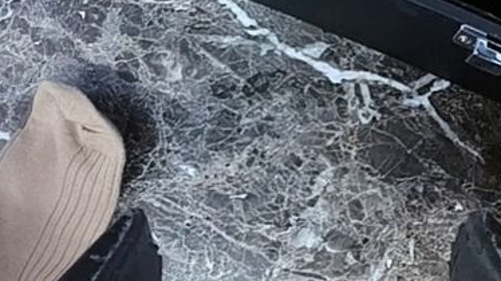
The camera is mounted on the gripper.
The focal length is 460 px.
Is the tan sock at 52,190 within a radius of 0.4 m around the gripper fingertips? yes
